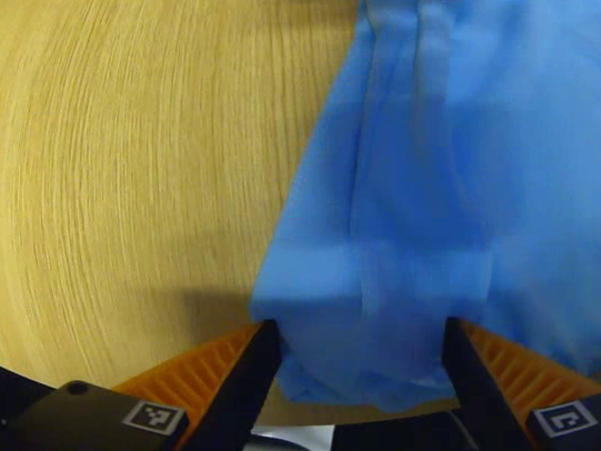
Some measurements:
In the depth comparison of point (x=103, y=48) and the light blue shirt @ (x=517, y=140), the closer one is the light blue shirt @ (x=517, y=140).
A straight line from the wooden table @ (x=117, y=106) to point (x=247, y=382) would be 0.167 meters long.
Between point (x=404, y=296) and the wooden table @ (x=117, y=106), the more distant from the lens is the wooden table @ (x=117, y=106).
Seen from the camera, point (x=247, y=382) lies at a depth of 0.118 meters.
